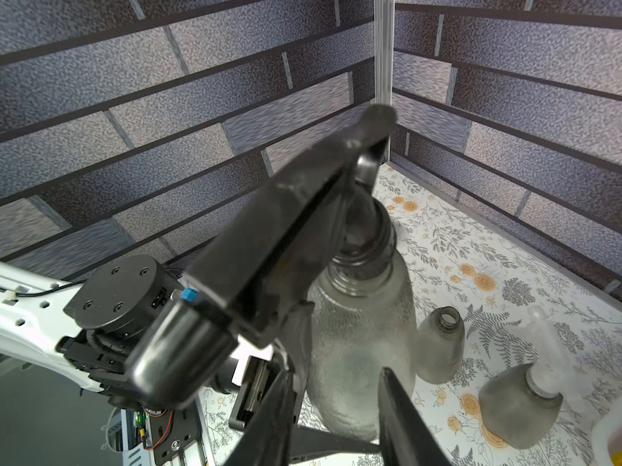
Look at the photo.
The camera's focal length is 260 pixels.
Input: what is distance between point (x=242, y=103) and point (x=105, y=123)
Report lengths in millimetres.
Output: I'd say 249mm.
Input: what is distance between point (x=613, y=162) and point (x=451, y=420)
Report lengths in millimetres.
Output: I'd say 477mm.
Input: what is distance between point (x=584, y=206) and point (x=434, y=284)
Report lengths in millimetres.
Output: I'd say 308mm.
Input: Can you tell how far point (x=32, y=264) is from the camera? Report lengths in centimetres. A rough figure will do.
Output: 57cm from the camera.
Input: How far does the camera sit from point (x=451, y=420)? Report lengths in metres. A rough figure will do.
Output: Depth: 0.39m.
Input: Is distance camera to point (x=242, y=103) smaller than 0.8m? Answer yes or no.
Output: yes
